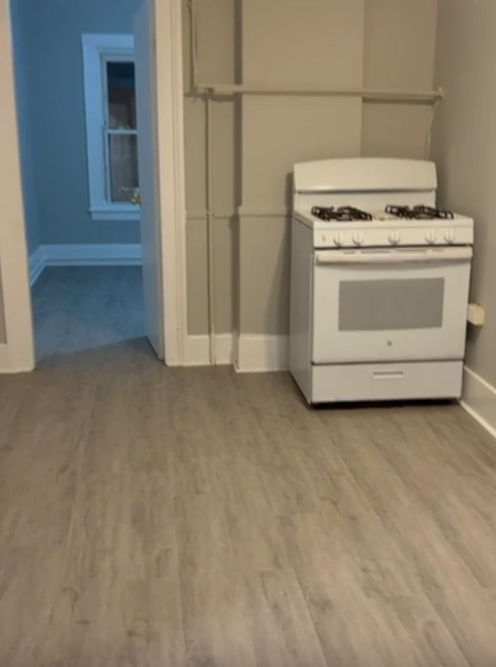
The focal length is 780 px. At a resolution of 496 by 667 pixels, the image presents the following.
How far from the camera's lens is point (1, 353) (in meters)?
4.27

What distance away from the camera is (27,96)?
22.0ft

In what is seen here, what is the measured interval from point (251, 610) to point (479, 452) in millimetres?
1440

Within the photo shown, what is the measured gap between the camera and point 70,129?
709cm

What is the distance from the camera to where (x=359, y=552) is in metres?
2.52

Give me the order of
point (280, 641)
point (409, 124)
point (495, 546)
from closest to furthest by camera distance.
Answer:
point (280, 641) → point (495, 546) → point (409, 124)

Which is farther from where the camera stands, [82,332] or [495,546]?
[82,332]

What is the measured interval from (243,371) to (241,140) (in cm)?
124

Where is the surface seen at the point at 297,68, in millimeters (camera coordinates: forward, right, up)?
(3912, 250, 1331)

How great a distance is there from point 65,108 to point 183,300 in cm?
356

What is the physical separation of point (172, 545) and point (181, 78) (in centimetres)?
244

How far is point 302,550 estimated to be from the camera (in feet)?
8.31

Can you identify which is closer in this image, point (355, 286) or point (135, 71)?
point (355, 286)

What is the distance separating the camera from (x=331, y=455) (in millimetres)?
3241

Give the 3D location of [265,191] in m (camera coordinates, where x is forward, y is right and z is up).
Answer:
(4.05, 0.09, 0.74)

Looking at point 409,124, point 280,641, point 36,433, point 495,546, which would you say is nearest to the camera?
point 280,641

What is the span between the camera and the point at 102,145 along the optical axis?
717 cm

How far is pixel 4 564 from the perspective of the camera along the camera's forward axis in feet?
8.07

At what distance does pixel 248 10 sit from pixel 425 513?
253cm

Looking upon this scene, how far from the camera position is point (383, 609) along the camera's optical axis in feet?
7.33

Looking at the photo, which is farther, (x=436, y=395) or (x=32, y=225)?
(x=32, y=225)

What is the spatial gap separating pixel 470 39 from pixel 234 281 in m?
1.69

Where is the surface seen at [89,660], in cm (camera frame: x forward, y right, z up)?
(203, -41, -85)
